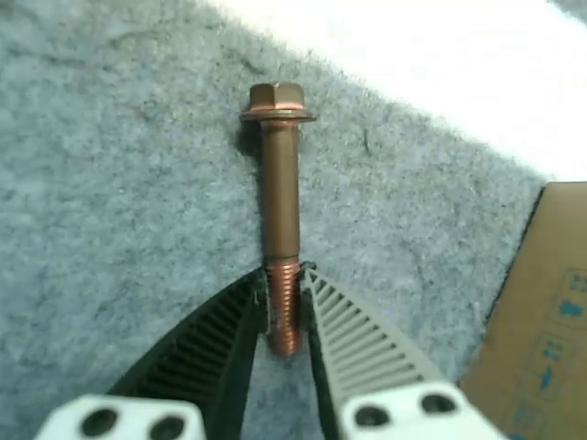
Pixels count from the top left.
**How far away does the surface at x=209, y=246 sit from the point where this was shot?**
Around 4.5 in.

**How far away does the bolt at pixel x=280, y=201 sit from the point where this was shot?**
Around 4.4 in.

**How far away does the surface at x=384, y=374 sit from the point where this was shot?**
Around 3.3 in.

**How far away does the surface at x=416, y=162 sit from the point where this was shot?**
Around 5.4 in.

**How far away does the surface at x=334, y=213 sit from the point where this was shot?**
Around 5.0 in.

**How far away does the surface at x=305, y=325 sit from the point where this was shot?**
Around 4.4 in.

